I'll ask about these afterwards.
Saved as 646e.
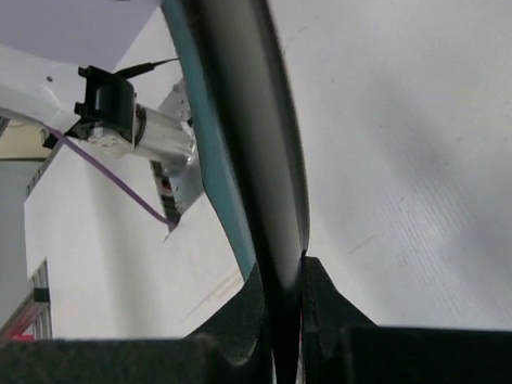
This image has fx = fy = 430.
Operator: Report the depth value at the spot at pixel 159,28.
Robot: As far as I can tell, the spot at pixel 159,28 is 29 in from the camera.
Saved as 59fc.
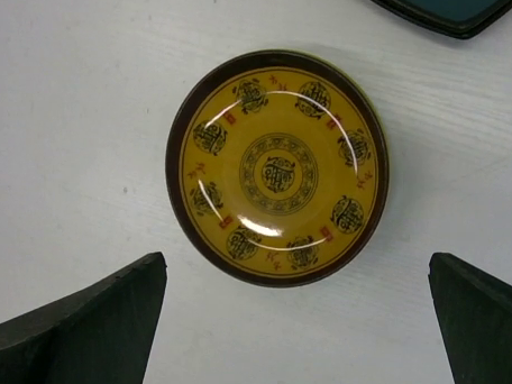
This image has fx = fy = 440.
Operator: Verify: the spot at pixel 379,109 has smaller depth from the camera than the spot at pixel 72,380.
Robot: No
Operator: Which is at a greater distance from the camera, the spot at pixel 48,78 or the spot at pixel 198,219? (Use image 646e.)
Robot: Between the spot at pixel 48,78 and the spot at pixel 198,219, the greater distance from the camera belongs to the spot at pixel 198,219.
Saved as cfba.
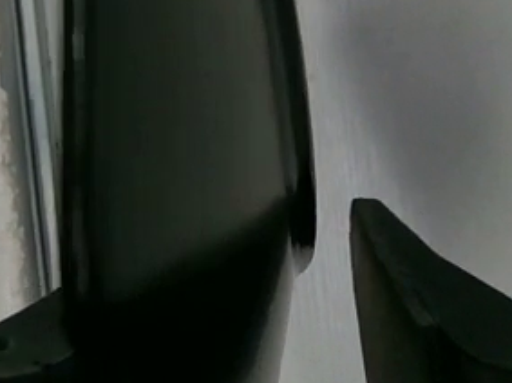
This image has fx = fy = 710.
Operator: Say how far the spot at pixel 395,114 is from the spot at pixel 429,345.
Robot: The direct distance between the spot at pixel 395,114 and the spot at pixel 429,345 works out to 11 in.
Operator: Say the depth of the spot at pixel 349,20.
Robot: The spot at pixel 349,20 appears at a camera distance of 13 in.
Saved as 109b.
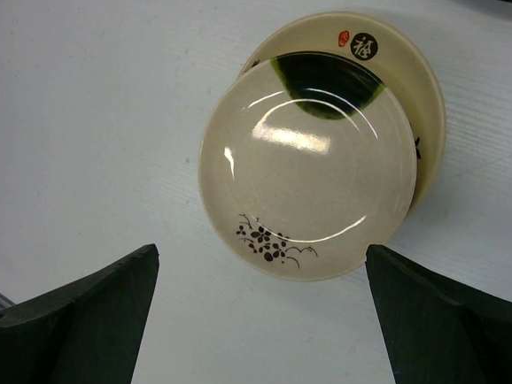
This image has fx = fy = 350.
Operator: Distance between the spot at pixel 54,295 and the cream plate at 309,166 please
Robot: The vector from the spot at pixel 54,295 to the cream plate at 309,166 has a length of 7 in.
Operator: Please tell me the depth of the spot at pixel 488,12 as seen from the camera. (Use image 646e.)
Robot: The depth of the spot at pixel 488,12 is 14 in.
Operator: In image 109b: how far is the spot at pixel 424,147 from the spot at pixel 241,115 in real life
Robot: The actual distance between the spot at pixel 241,115 and the spot at pixel 424,147 is close to 5 in.
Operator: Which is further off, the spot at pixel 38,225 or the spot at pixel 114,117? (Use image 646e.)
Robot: Between the spot at pixel 38,225 and the spot at pixel 114,117, the one lying at greater depth is the spot at pixel 38,225.
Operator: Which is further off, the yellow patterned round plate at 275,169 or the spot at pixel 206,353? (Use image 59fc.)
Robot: Of the yellow patterned round plate at 275,169 and the spot at pixel 206,353, the more remote from the camera is the spot at pixel 206,353.
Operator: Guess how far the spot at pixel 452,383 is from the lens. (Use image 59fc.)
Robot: The depth of the spot at pixel 452,383 is 11 in.
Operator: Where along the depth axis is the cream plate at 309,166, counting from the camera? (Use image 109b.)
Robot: Seen from the camera, the cream plate at 309,166 lies at a depth of 10 in.
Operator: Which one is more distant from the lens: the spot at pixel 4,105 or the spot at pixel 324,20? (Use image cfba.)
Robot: Of the spot at pixel 4,105 and the spot at pixel 324,20, the one farther from the camera is the spot at pixel 4,105.
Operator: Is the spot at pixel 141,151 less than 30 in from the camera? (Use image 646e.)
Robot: Yes
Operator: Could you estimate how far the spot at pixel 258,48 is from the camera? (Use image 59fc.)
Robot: Looking through the camera, the spot at pixel 258,48 is about 12 in away.
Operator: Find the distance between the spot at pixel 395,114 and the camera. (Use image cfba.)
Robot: As far as I can tell, the spot at pixel 395,114 is 13 in from the camera.
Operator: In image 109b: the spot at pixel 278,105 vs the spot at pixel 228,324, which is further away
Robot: Of the spot at pixel 278,105 and the spot at pixel 228,324, the more remote from the camera is the spot at pixel 228,324.
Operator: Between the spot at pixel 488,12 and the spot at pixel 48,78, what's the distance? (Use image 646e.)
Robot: As the crow flies, the spot at pixel 488,12 to the spot at pixel 48,78 is 17 in.
